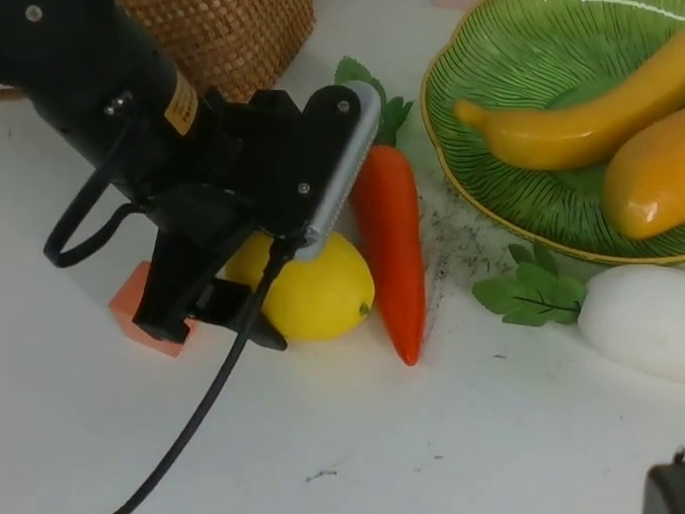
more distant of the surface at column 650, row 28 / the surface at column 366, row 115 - the surface at column 650, row 28
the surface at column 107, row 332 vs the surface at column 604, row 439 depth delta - 7.5 centimetres
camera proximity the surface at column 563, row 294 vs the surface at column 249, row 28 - the surface at column 563, row 294
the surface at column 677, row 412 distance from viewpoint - 48.8 centimetres
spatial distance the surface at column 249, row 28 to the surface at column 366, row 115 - 21.5 centimetres
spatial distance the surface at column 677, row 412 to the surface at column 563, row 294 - 8.9 centimetres
